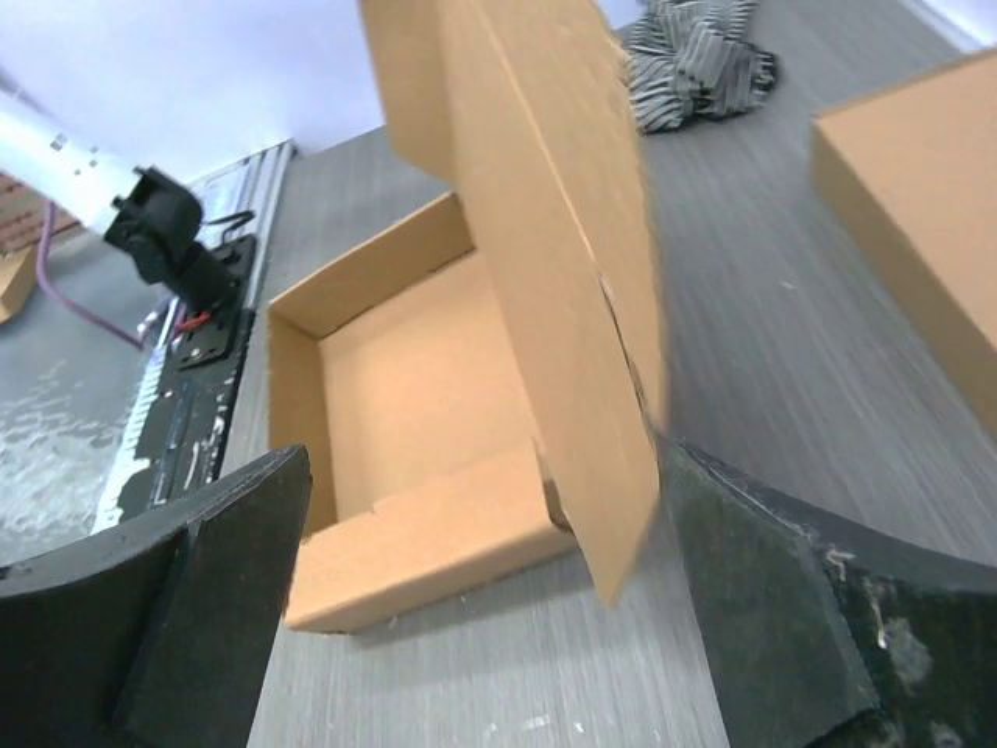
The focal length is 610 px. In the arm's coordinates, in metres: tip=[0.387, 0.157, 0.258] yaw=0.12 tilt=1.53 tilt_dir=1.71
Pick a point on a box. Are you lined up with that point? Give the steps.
Box: at (469, 382)
Where the gripper would land if it went straight down: (615, 673)
Error right in the image ≈ -0.084 m
Error up in the image ≈ 0.207 m
Image right, in the arm's axes = (cos(yaw), sin(yaw)) = (cos(0.12), sin(0.12)) = (0.993, 0.120)
Image up, in the arm's axes = (-sin(yaw), cos(yaw)) = (-0.120, 0.993)
Move = error right × image right + error up × image up = -0.084 × (0.993, 0.120) + 0.207 × (-0.120, 0.993) = (-0.108, 0.195) m
New position = tip + move = (0.387, 0.157) + (-0.108, 0.195) = (0.279, 0.352) m
Distance to move = √((-0.108)² + 0.195²) = 0.223 m
Lined up (within 0.02 m)? 0.223 ≥ 0.02, so no
